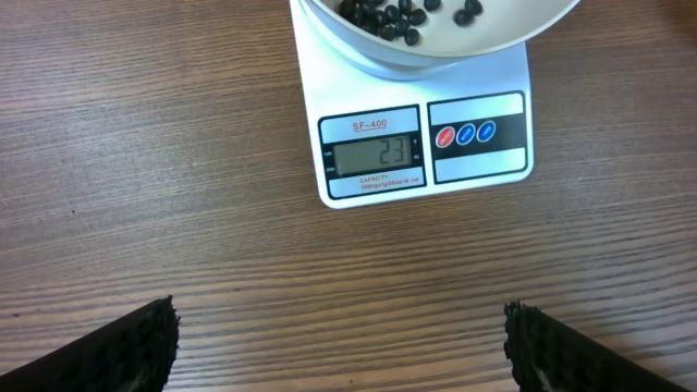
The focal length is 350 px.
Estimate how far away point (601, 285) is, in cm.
27.3
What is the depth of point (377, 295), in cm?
26.3
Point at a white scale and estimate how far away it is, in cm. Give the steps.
Location: (422, 135)
Endpoints: (306, 106), (528, 73)
Size in the image = √((528 − 306)² + (106 − 73)²) = 224 px
Real size ≈ 15.0 cm
Depth = focal length × real size ÷ size in the image = 350 × 15.0 ÷ 224 = 23.4 cm
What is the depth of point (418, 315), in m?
0.266
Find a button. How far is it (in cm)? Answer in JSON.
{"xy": [487, 129], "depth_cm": 23.9}
